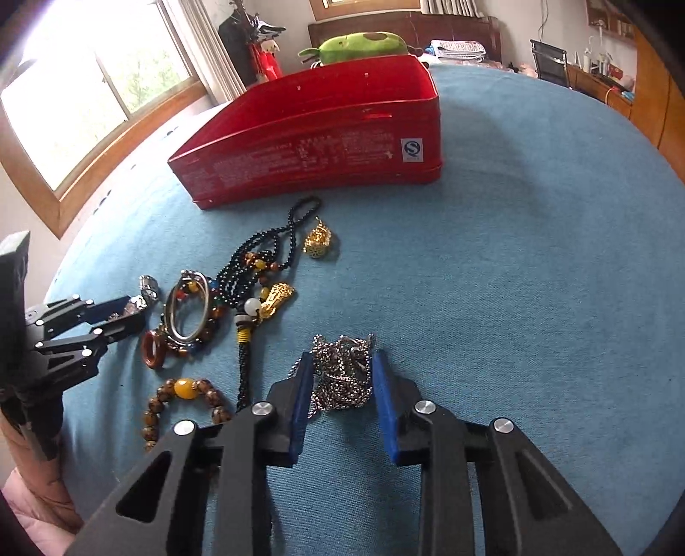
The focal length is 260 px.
Question: How far off is the spot at (308, 479) from the spot at (210, 106), in inches? Roughly is fine. Say it as you would aloud.
Answer: eighty-nine inches

Question: is the spot at (210, 106) behind the spot at (210, 388) depth-wise
Answer: yes

Question: From the camera, how far is the spot at (196, 382), in inches? Roughly is fine. Say it as you would aloud.
Answer: five inches

Question: Estimate how far the spot at (210, 388) lies from the spot at (281, 120) in the physical scene. Report lengths in inches. Roughly is fine. Say it as you would aloud.
Answer: seven inches

Question: Which is the more distant of the spot at (287, 303) and the spot at (265, 114)?
Answer: the spot at (265, 114)

Question: What's the z-distance of the spot at (308, 479) from the camera, in inches? Roughly is fine. Say it as you would aloud.
Answer: four inches

Question: Estimate depth: the spot at (281, 120). Report lengths in inches. Roughly is fine. Say it as you would aloud.
Answer: six inches

